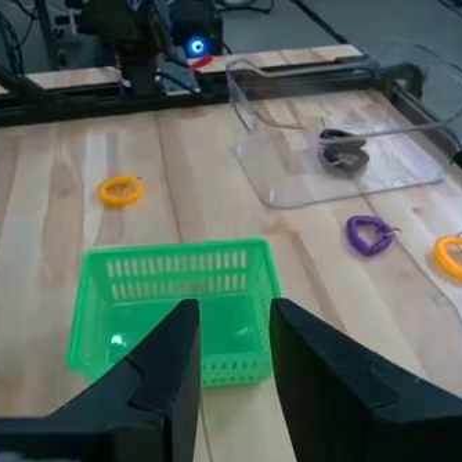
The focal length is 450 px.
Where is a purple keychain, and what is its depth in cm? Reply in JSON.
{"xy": [358, 222], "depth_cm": 46.9}
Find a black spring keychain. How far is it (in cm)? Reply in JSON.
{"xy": [343, 156], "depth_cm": 45.7}
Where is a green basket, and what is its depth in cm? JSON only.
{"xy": [140, 277], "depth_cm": 38.5}
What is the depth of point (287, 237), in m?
0.461
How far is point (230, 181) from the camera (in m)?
0.534
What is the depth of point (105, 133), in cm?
62.9
